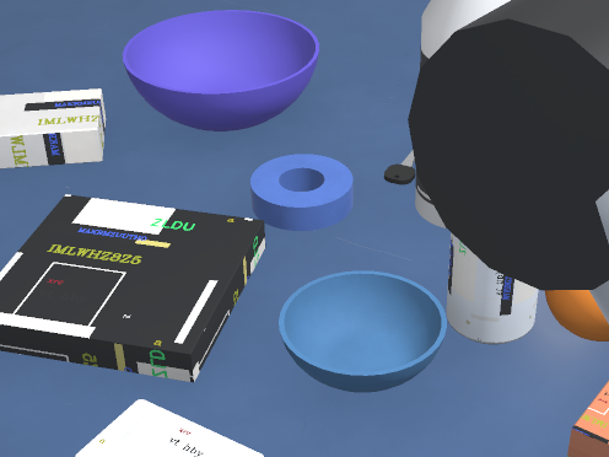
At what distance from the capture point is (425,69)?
250 mm

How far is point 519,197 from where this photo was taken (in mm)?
247

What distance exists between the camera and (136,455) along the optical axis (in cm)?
58.2

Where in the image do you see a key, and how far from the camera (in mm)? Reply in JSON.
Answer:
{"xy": [402, 171], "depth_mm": 809}

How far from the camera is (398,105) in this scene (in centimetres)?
90.3

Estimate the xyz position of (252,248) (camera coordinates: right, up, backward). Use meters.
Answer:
(-0.033, -0.013, -0.708)

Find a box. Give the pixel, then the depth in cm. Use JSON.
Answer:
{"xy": [43, 129], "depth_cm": 82.4}

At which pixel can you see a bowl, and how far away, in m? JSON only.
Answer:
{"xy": [221, 66], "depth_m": 0.937}

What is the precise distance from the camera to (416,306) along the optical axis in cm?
64.7

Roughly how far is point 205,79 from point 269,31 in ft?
0.217

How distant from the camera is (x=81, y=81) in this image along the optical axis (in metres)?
0.952

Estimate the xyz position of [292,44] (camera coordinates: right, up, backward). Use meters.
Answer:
(-0.009, 0.150, -0.915)

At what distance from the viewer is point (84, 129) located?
0.823m

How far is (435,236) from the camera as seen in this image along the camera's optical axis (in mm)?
745
